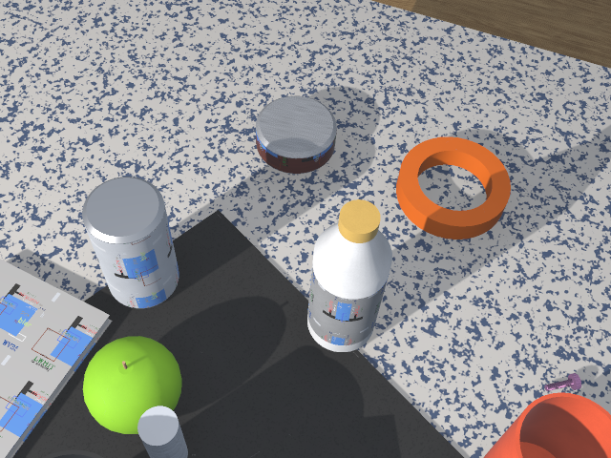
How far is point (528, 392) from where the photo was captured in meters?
0.655

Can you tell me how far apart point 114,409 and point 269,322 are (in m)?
0.169

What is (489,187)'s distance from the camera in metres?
0.761

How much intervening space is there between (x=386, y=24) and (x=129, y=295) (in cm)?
47.4

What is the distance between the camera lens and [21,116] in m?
0.803

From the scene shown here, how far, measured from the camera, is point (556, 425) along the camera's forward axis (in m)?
0.579

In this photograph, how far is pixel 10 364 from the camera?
0.634 m

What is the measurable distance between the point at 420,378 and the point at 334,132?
26.8 centimetres

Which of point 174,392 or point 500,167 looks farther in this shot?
point 500,167

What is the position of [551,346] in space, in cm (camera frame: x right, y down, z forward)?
(22.7, 10.9, 68.0)

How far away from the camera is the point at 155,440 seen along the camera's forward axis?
0.541 metres

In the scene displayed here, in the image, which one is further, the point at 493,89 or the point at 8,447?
the point at 493,89

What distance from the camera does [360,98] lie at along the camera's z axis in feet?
2.748

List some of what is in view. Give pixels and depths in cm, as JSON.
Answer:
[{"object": "bottle", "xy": [348, 279], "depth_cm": 56.0}, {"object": "can", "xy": [132, 240], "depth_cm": 58.2}, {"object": "bolt", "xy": [570, 382], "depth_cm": 65.2}]

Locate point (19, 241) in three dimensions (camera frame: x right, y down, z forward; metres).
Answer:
(-0.279, 0.013, 0.718)

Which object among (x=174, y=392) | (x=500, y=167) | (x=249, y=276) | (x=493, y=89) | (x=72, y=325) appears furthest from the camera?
(x=493, y=89)

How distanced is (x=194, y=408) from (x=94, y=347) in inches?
4.27

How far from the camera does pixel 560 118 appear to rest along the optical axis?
2.734ft
